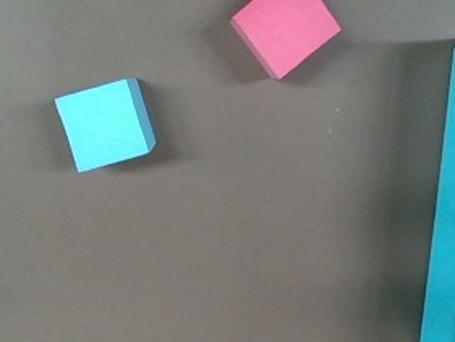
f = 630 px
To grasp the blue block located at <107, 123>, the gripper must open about 6.4 cm.
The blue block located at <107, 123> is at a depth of 48.4 cm.
